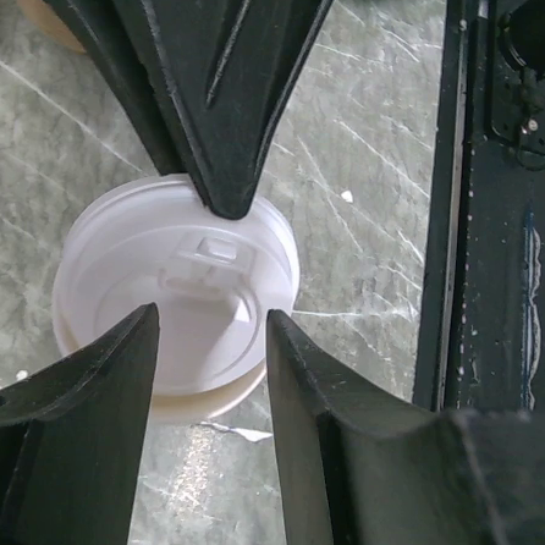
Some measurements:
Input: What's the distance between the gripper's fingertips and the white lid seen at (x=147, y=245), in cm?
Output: 3.2
